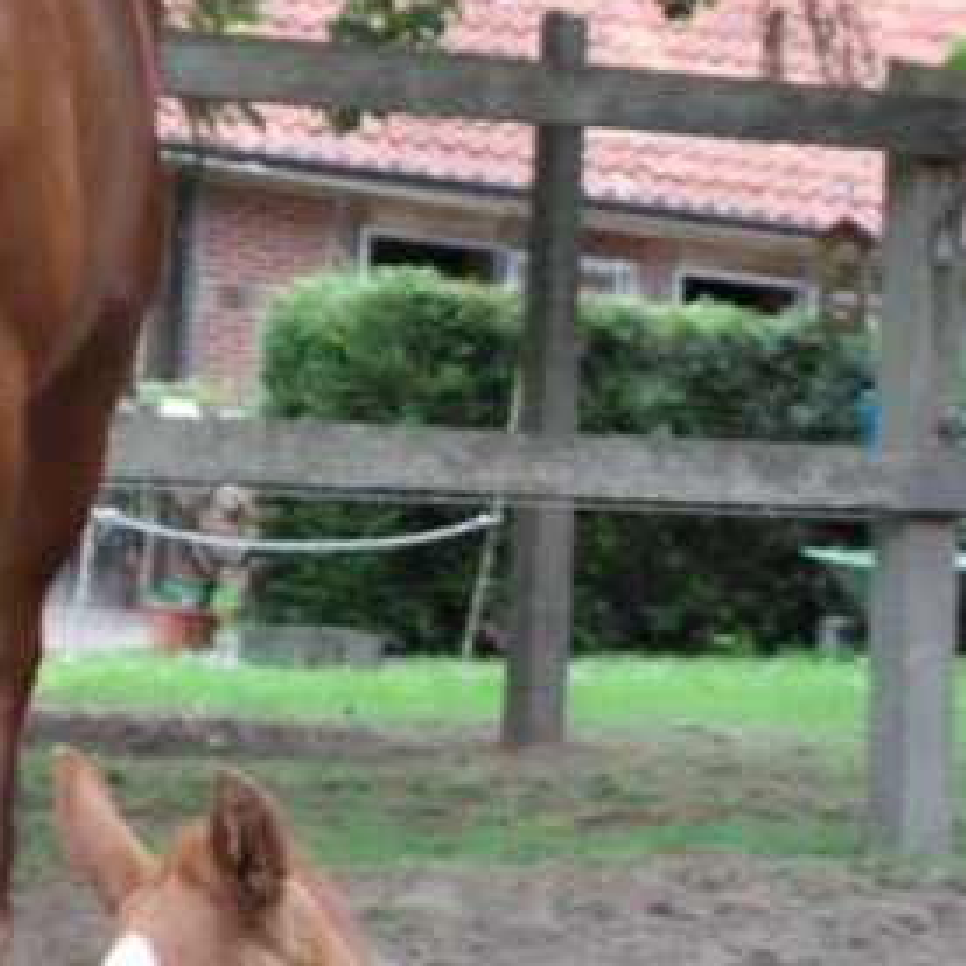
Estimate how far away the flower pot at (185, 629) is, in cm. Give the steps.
Edge pixels: (147, 624), (215, 624)
Actual span ~ 38.4 cm
Span in pixels = 215 - 147 = 68 px
Focal length ~ 3590 px
Distance from the camera = focal length * actual span / span in pixels = 3590 * 38.4 / 68 = 2027.3 cm
